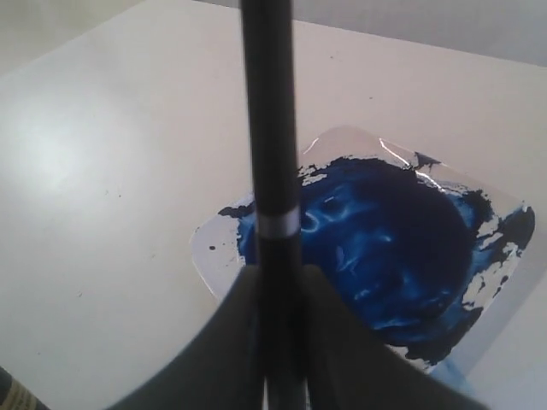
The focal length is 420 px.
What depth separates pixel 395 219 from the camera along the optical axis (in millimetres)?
391

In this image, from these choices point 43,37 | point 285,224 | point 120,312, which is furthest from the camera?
point 43,37

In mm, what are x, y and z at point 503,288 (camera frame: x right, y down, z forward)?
(176, 78, 324)

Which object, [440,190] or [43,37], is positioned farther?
[43,37]

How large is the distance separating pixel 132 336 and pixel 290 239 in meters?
0.330

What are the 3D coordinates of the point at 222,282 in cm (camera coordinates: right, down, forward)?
(-4.6, 8.8, 38.3)

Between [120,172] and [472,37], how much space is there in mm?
536

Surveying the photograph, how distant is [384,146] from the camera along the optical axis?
0.466m

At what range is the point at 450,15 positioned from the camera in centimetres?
63.1

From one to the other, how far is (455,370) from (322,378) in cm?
26.1

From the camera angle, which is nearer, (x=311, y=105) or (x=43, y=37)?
(x=311, y=105)

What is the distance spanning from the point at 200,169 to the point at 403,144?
241mm

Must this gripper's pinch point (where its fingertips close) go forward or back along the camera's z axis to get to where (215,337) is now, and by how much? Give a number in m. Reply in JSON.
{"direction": "back", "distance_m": 0.037}

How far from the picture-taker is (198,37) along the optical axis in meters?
0.823

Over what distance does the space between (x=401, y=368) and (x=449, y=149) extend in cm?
41.8

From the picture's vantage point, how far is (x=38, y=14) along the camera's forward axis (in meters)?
1.163

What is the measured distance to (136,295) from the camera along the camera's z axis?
0.401 metres

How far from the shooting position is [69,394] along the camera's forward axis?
1.129 feet

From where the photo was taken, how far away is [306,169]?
469 millimetres

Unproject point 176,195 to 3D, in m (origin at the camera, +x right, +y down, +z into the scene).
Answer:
(-0.113, 0.011, 0.494)

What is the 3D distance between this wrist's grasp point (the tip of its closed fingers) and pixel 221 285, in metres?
0.271

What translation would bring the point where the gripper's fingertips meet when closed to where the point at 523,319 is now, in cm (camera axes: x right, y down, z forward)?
(17.8, 6.3, 18.5)

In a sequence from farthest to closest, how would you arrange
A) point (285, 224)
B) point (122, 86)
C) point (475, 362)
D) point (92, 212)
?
1. point (122, 86)
2. point (92, 212)
3. point (475, 362)
4. point (285, 224)

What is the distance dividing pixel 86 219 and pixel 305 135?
0.280 meters

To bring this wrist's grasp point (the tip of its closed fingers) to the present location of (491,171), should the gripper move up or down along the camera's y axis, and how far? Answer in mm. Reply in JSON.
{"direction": "up", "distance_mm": 48}

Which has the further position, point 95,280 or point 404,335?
point 95,280

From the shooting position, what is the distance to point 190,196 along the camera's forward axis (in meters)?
0.486
